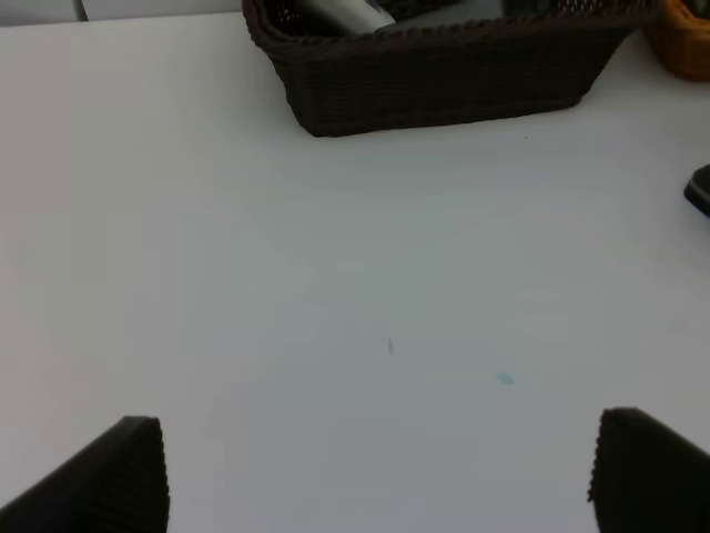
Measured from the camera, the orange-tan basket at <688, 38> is 21.5 inches away.
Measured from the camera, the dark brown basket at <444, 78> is 19.8 inches away.
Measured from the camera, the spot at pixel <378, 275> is 18.3 inches away.
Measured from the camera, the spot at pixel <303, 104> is 20.0 inches away.
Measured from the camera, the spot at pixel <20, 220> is 19.1 inches away.
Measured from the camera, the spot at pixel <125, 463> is 4.1 inches away.
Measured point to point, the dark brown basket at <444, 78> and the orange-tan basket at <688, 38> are 8.3 inches apart.
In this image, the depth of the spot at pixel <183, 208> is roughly 19.5 inches.
